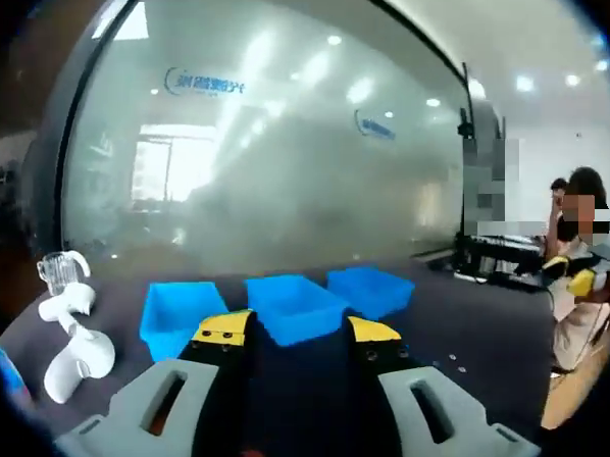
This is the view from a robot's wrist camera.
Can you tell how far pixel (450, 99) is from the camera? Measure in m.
1.122 m

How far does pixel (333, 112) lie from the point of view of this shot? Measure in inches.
25.9 in

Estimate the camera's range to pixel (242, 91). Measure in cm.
50.5 cm

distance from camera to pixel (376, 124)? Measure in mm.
764 mm

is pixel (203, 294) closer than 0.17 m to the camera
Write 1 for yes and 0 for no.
0

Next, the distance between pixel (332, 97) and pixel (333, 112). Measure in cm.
6.0 cm

